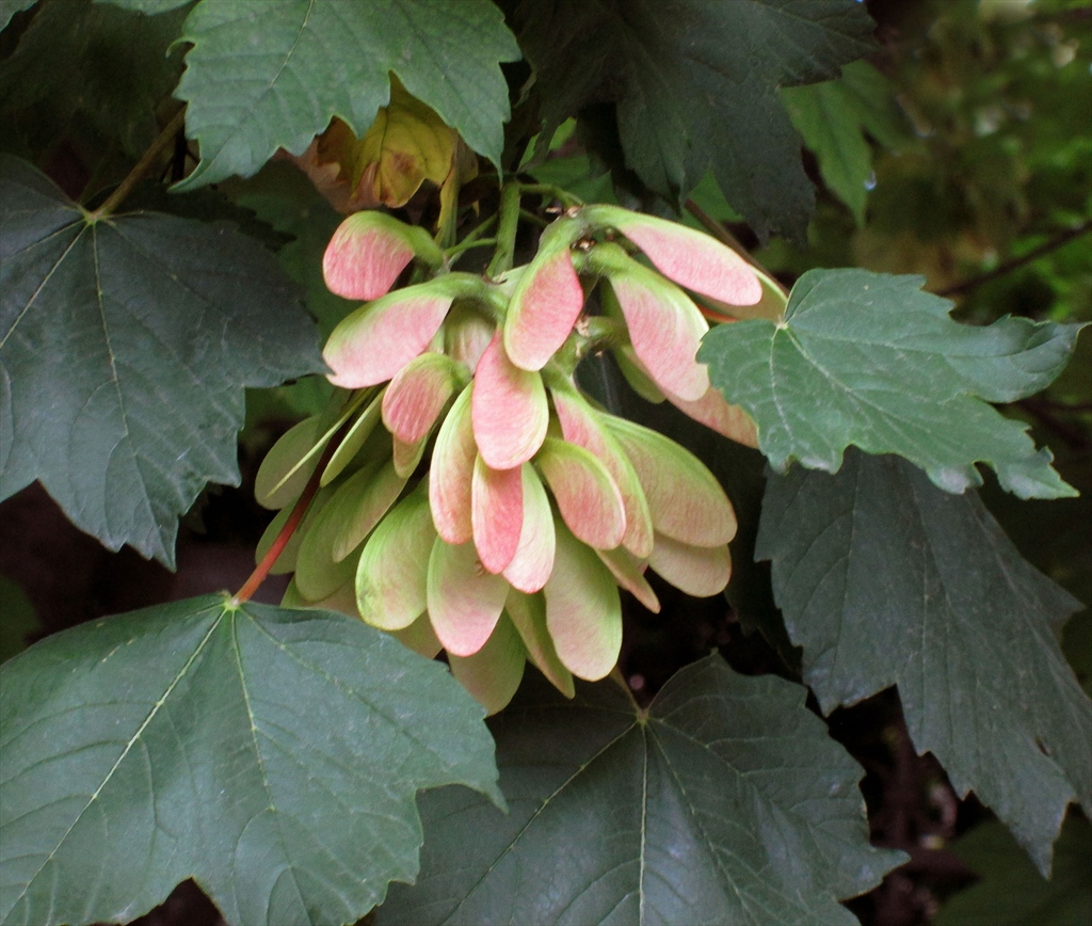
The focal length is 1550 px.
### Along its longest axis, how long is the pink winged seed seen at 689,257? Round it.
4 cm

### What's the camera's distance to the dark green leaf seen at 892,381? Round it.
29 cm

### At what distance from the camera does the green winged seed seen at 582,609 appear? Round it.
30 cm

